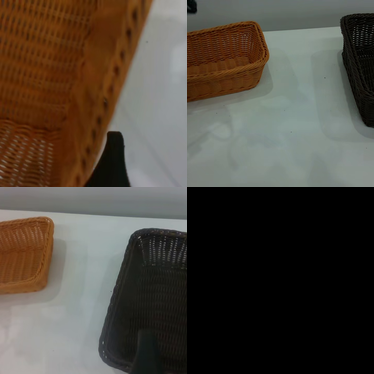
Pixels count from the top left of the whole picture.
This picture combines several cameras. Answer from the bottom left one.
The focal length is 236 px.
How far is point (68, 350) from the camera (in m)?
0.503
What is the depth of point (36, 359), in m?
0.500
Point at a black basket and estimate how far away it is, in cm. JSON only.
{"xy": [173, 299], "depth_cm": 52.3}
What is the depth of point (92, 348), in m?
0.499
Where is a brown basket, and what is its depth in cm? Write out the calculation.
Location: (20, 255)
Endpoints: (22, 218), (22, 292)
Size in the image = 292 − 218 = 74 px
Actual size ≈ 19.3 cm
Depth = focal length × actual size ÷ size in the image = 236 × 19.3 ÷ 74 = 61.6 cm
